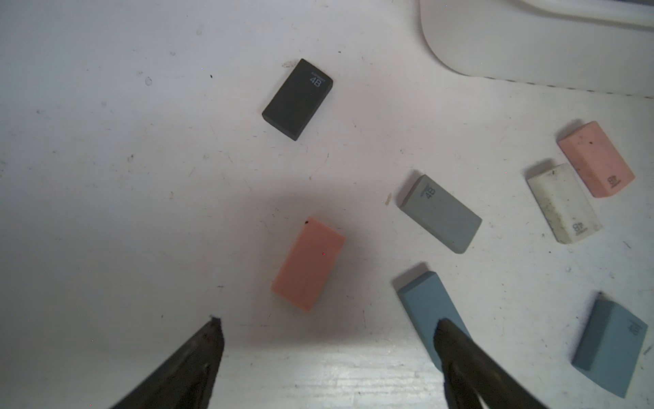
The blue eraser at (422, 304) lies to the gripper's right.
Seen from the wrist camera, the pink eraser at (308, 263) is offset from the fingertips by 1.0 centimetres left.
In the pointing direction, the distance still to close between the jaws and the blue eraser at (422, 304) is 2.9 centimetres.
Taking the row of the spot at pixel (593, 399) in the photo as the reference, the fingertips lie above it.
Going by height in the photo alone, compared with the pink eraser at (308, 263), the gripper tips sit lower.
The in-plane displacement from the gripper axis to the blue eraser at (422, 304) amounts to 5.5 centimetres right and 2.1 centimetres down.
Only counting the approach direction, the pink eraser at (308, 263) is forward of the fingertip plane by 3.8 centimetres.
